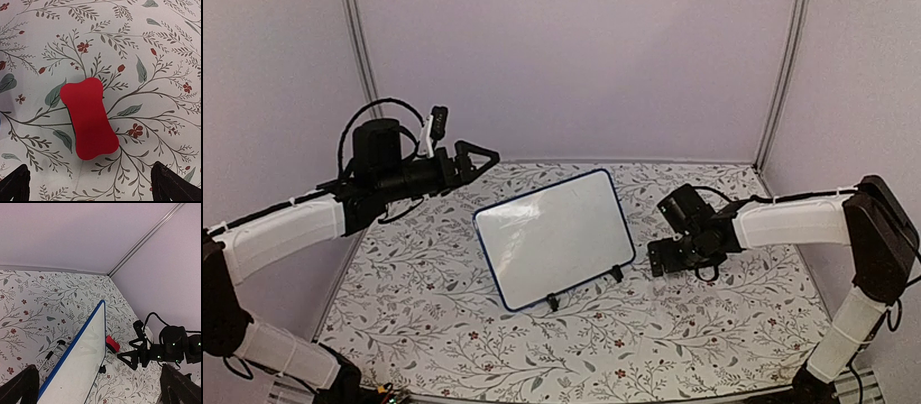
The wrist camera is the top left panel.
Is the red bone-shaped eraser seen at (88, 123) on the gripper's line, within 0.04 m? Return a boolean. true
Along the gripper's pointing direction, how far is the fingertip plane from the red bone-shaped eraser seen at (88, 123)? 0.037 m
